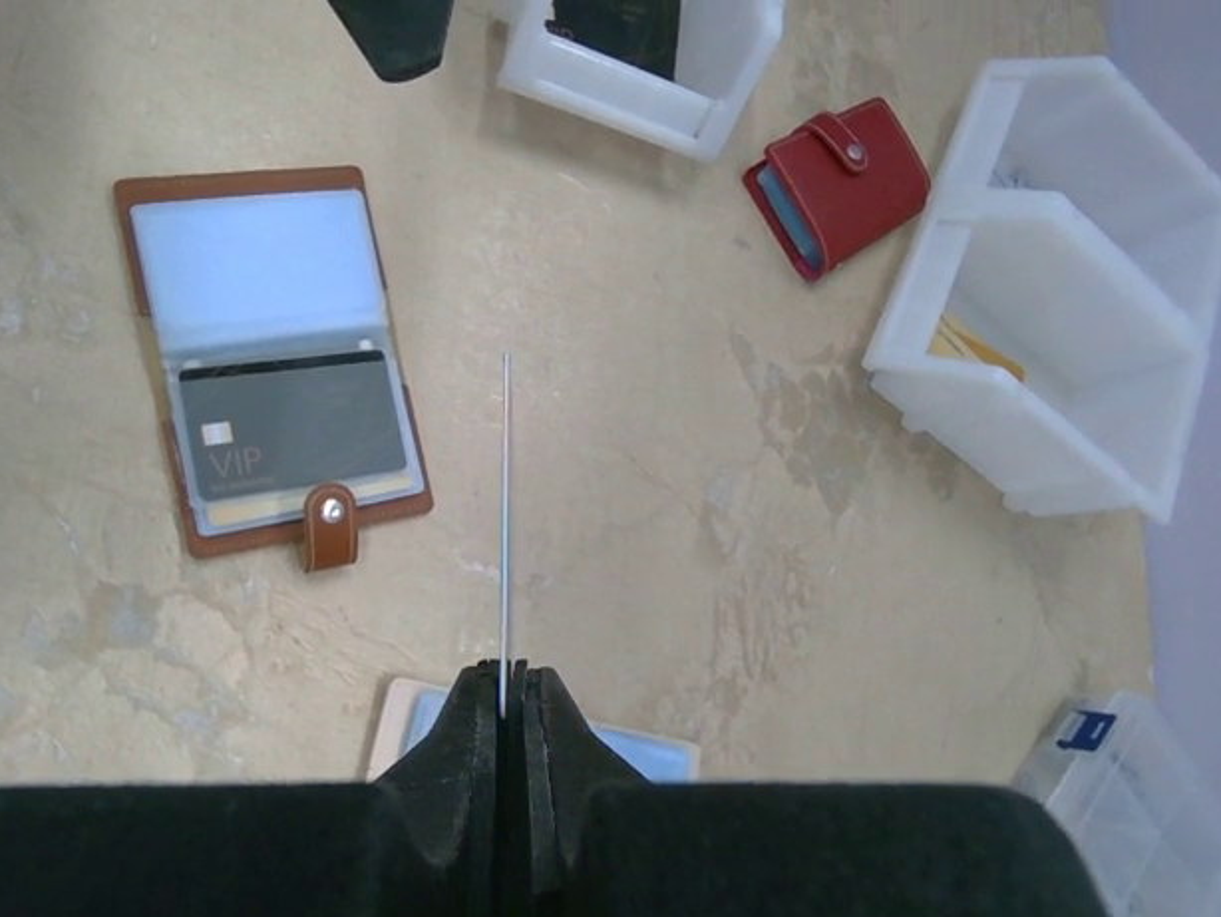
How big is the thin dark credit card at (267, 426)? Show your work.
Real span ≈ 8.5 cm
Opposite edges: (187, 437), (394, 409)
Apparent span = √((394 - 187)² + (437 - 409)²) = 209 px
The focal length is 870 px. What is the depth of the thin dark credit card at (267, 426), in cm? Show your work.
Distance from the camera = focal length × real span / apparent span = 870 × 8.5 / 209 = 35.4 cm
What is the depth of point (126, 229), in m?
0.346
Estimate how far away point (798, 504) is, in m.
0.467
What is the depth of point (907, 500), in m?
0.498
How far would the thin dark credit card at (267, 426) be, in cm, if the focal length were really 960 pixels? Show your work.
Distance from the camera = focal length × real span / apparent span = 960 × 8.5 / 209 = 39.0 cm
